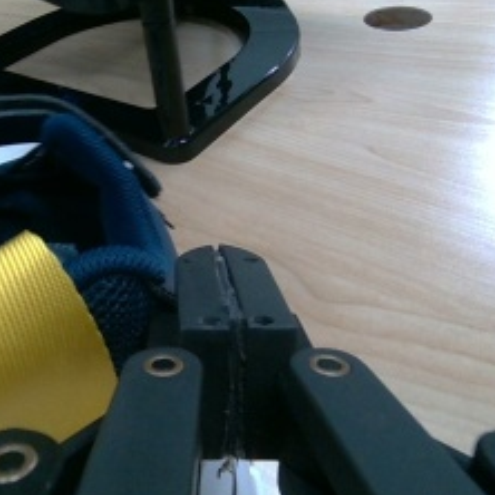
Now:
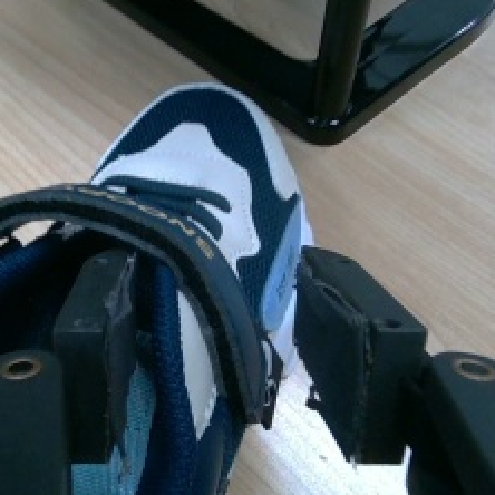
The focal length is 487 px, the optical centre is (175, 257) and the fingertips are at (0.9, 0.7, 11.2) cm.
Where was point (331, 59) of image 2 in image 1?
[166, 104]
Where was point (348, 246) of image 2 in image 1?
[208, 224]
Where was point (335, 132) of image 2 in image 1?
[186, 150]
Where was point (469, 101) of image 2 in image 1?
[287, 117]
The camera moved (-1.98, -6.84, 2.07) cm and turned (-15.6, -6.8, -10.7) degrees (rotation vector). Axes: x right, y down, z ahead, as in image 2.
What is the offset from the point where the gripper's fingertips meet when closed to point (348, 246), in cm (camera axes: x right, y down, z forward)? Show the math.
Match in image 1: (208, 224)
Lens distortion: small
Corrected for the turn = (208, 224) rotated by (15.6, 6.8, 10.7) degrees = (289, 97)
Shift in y = 97 - 246 = -149 px
Pixels from centre = 97 - 257 = -160 px
Depth = (focal length · move down - pixels from centre · move ahead) / shift = (487 · (-6.84) - (-160) · 2.07) / (-149) = (-3331.08 - (-331.2)) / (-149) = -2999.88 / (-149) = 20.1 cm
Right of the camera = (x - centre x) · depth / focal length = (348 - 175) · 20.1 / 487 = 7.1 cm
Down from the camera = (y - centre y) · depth / focal length = (246 - 257) · 20.1 / 487 = -0.5 cm
From the fingertips = (right, down, depth) - fingertips = (7.1, -0.5, 20.1) - (0.9, 0.7, 11.2) = (6.2, -1.2, 8.9) cm
Between the fingers? no
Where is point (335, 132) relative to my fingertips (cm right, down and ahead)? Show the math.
Match in image 1: (186, 150)
Lens distortion: small
Corrected for the turn = (186, 150) rotated by (15.6, 6.8, 10.7) degrees = (284, 7)
Shift in y = 7 - 132 = -125 px
Pixels from centre = 7 - 257 = -250 px
Depth = (focal length · move down - pixels from centre · move ahead) / shift = (487 · (-6.84) - (-250) · 2.07) / (-125) = (-3331.08 - (-517.5)) / (-125) = -2813.58 / (-125) = 22.5 cm
Right of the camera = (x - centre x) · depth / focal length = (335 - 175) · 22.5 / 487 = 7.4 cm
Down from the camera = (y - centre y) · depth / focal length = (132 - 257) · 22.5 / 487 = -5.8 cm
From the fingertips = (right, down, depth) - fingertips = (7.4, -5.8, 22.5) - (0.9, 0.7, 11.2) = (6.5, -6.5, 11.3) cm
Between the fingers? no
